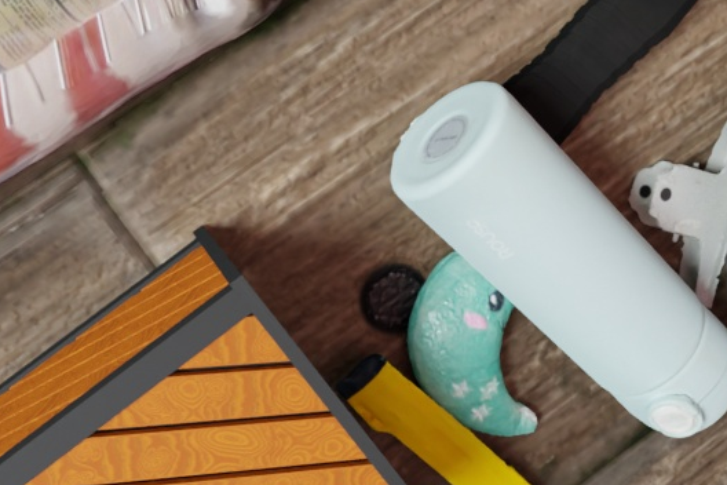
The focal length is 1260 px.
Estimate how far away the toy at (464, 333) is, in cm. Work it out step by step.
Opposite edges: (450, 252), (489, 435)
Actual size ≈ 9.2 cm
Size in the image = √((489 − 450)² + (435 − 252)²) = 187 px
Distance = focal length × actual size / size in the image = 1260 × 9.2 / 187 = 62.0 cm
